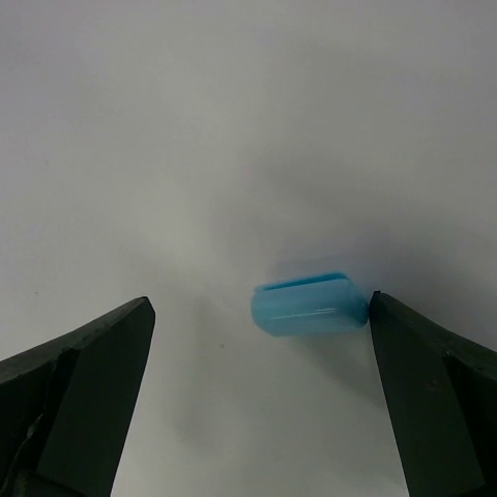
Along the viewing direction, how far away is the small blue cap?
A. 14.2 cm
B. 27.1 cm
A
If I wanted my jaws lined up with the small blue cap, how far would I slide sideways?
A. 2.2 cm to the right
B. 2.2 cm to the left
A
